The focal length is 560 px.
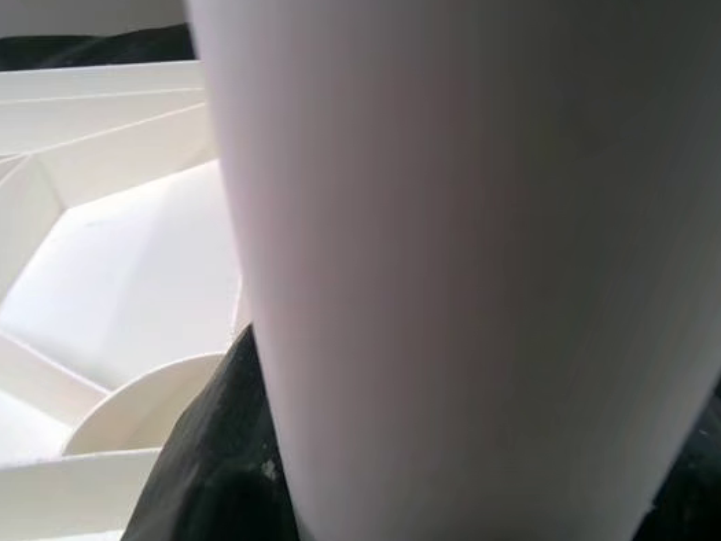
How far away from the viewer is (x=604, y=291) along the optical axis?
0.158 feet

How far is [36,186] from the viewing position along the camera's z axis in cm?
26.0

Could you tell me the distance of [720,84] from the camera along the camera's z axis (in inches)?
1.56

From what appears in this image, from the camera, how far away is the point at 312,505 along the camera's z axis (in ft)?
0.21

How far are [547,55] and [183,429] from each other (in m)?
0.06

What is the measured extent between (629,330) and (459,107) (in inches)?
1.09

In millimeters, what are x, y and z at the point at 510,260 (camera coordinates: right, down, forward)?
(13, -1, 46)

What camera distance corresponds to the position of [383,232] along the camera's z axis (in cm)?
4.7

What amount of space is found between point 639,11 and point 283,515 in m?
0.06

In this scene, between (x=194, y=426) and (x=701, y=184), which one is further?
(x=194, y=426)

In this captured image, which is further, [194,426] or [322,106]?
[194,426]

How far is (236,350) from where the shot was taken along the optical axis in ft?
0.24

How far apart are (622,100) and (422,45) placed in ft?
0.05

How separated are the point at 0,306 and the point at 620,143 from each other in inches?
9.59

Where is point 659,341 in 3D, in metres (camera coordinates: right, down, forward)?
(0.029, 0.007, 0.054)

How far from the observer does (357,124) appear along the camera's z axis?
43 millimetres

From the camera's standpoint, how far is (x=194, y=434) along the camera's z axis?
0.210ft

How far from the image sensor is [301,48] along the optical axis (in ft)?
0.14

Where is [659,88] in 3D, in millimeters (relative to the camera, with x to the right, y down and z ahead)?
(22, -13, 39)

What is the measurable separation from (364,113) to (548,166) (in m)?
0.01
